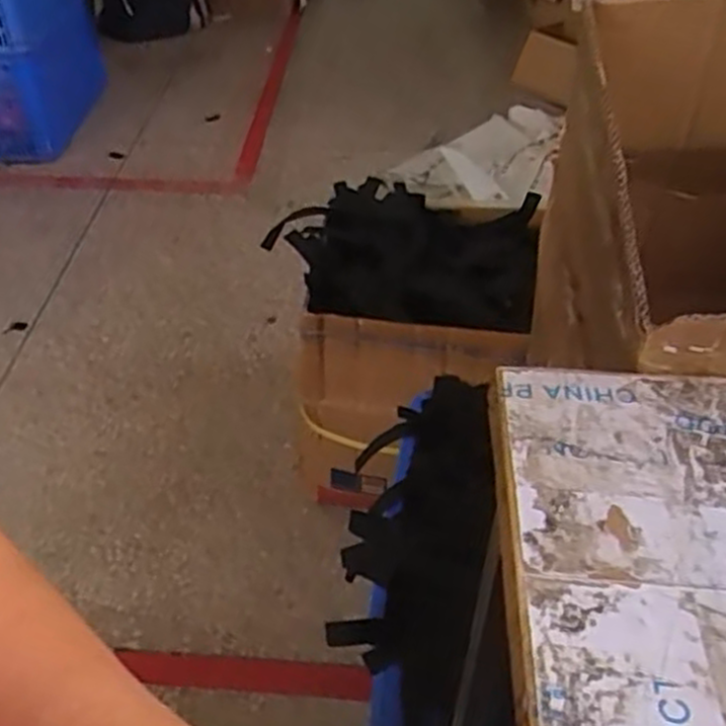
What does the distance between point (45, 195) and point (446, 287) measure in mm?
1381

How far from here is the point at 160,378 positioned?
156.0 cm

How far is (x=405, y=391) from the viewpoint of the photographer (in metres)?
1.16

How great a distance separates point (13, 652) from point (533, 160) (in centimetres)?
202.4

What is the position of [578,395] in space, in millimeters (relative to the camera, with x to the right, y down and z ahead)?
(132, 20, 497)

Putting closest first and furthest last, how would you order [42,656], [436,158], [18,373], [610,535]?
[42,656] < [610,535] < [18,373] < [436,158]

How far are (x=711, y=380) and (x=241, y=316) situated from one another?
1.34 m

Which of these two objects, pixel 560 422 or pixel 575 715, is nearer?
pixel 575 715

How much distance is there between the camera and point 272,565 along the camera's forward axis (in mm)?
1273

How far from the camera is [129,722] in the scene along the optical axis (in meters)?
0.25

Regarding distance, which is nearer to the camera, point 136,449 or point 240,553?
point 240,553

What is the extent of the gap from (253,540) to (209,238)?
881 millimetres

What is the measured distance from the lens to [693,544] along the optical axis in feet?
1.35

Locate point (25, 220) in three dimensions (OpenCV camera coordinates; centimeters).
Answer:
(-85.8, -36.3, 202.8)

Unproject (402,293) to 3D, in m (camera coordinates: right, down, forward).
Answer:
(0.056, -0.099, 1.145)

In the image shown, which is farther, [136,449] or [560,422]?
[136,449]

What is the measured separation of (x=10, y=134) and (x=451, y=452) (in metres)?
1.73

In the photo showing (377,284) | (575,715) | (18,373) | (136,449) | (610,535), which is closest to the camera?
(575,715)

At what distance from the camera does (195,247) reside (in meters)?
1.93

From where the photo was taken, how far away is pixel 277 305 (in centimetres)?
175.0

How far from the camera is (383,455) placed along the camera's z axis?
4.105 feet

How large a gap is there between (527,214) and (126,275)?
0.96 meters

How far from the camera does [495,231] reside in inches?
51.54
